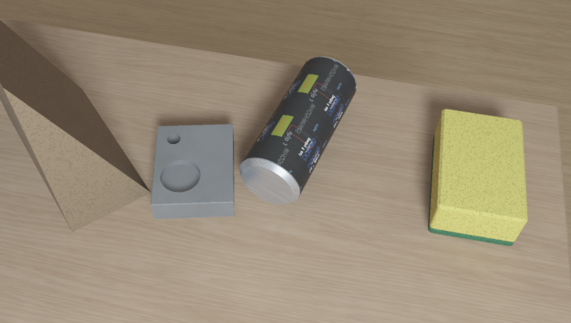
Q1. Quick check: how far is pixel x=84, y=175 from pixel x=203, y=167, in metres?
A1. 0.10

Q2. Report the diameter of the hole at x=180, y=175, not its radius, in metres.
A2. 0.03

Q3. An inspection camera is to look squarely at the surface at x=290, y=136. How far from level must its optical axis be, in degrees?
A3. 81

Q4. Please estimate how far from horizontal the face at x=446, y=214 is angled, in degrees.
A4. 90

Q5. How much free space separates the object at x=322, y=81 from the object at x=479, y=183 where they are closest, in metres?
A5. 0.08

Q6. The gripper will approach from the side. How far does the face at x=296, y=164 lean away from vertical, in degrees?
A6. 47

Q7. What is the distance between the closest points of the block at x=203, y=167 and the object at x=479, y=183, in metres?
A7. 0.16

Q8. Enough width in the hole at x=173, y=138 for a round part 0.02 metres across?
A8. nope

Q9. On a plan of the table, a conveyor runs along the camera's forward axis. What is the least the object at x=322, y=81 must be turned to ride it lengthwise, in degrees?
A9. 23

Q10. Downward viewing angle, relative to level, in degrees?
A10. 53

